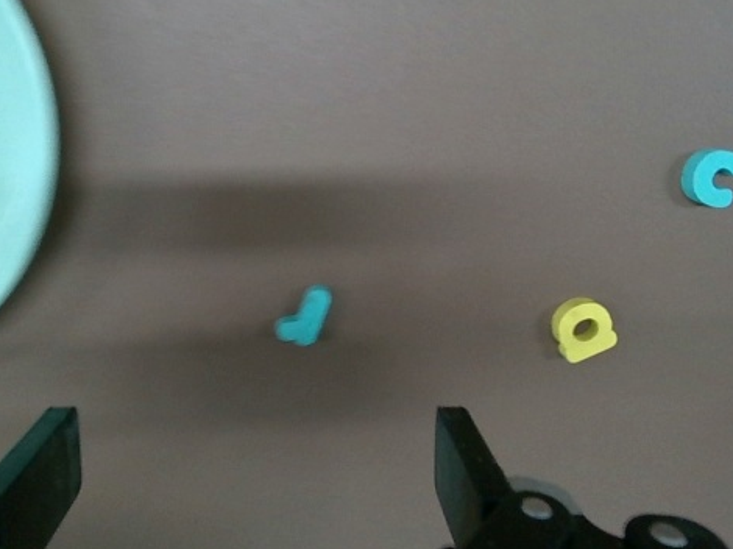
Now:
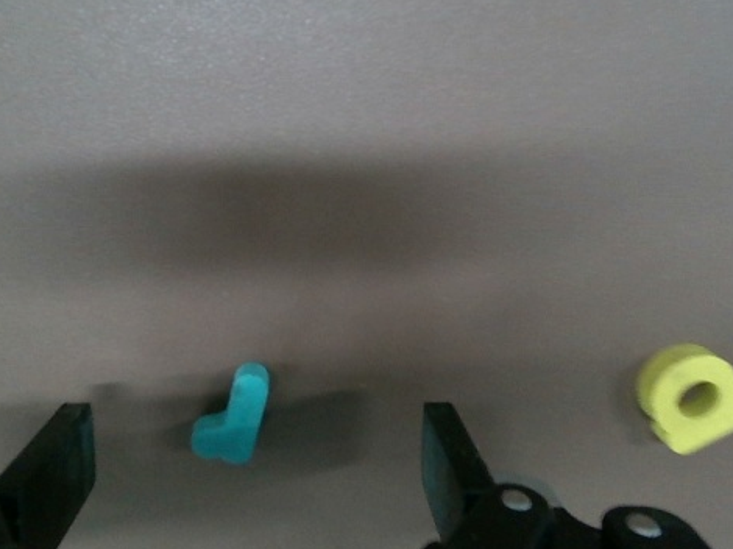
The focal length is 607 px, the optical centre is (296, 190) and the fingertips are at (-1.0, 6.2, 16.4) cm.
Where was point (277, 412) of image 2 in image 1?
[334, 314]
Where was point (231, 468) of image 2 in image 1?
[301, 346]
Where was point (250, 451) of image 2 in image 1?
[315, 336]
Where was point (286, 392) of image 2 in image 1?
[341, 303]
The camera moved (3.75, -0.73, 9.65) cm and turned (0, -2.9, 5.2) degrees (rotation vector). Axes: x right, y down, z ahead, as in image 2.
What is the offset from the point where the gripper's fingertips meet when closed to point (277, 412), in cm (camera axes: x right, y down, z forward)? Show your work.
Match in image 1: (334, 314)
Lens distortion: small
Without the rotation = (334, 314) rotated by (0, 2.9, -5.2) degrees = (376, 309)
Disparity in y = 309 - 412 = -103 px
Pixels from centre = 309 - 190 = 119 px
Depth = (focal length * move down - pixels from centre * move ahead) / disparity = (607 * (-0.73) - 119 * 9.65) / (-103) = (-443.11 - 1148.35) / (-103) = -1591.46 / (-103) = 15.5 cm
Right of the camera = (x - centre x) * depth / focal length = (277 - 296) * 15.5 / 607 = -0.5 cm
Down from the camera = (y - centre y) * depth / focal length = (412 - 190) * 15.5 / 607 = 5.7 cm
From the fingertips = (right, down, depth) - fingertips = (-0.5, 5.7, 15.5) - (-1.0, 6.2, 16.4) = (0.5, -0.5, -0.9) cm
Between the fingers? yes
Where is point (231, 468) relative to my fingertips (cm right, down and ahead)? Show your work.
Match in image 1: (301, 346)
Lens distortion: small
Without the rotation = (301, 346) rotated by (0, 2.9, -5.2) degrees = (346, 344)
Disparity in y = 344 - 468 = -124 px
Pixels from centre = 344 - 190 = 154 px
Depth = (focal length * move down - pixels from centre * move ahead) / disparity = (607 * (-0.73) - 154 * 9.65) / (-124) = (-443.11 - 1486.1) / (-124) = -1929.21 / (-124) = 15.6 cm
Right of the camera = (x - centre x) * depth / focal length = (231 - 296) * 15.6 / 607 = -1.7 cm
Down from the camera = (y - centre y) * depth / focal length = (468 - 190) * 15.6 / 607 = 7.1 cm
From the fingertips = (right, down, depth) - fingertips = (-1.7, 7.1, 15.6) - (-1.0, 6.2, 16.4) = (-0.7, 0.9, -0.8) cm
Between the fingers? yes
